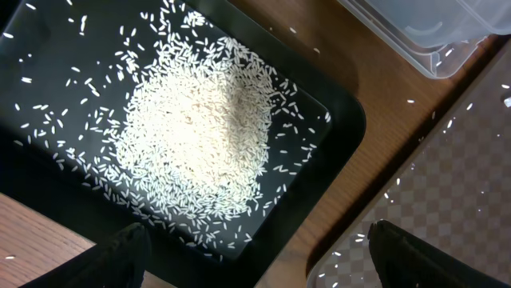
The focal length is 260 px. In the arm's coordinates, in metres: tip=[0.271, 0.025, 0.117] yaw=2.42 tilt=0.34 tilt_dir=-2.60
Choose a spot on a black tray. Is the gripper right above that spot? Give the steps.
Black tray: pixel (45, 188)
Where the gripper would land: (241, 165)
Gap right in the image ≈ -0.148 m
Gap up in the image ≈ -0.013 m
Image right, in the arm's axes = (cos(yaw), sin(yaw)) = (cos(2.42), sin(2.42)) = (-0.751, 0.661)
Image up, in the arm's axes = (-sin(yaw), cos(yaw)) = (-0.661, -0.751)
Move = gap right × image right + gap up × image up = -0.148 × (-0.751, 0.661) + (-0.013) × (-0.661, -0.751) = (0.120, -0.088) m
New position = tip + move = (0.271, 0.025) + (0.120, -0.088) = (0.391, -0.063) m
Distance to move = √(0.120² + (-0.088)²) = 0.149 m
Lined up (within 0.02 m)? 0.149 ≥ 0.02, so no
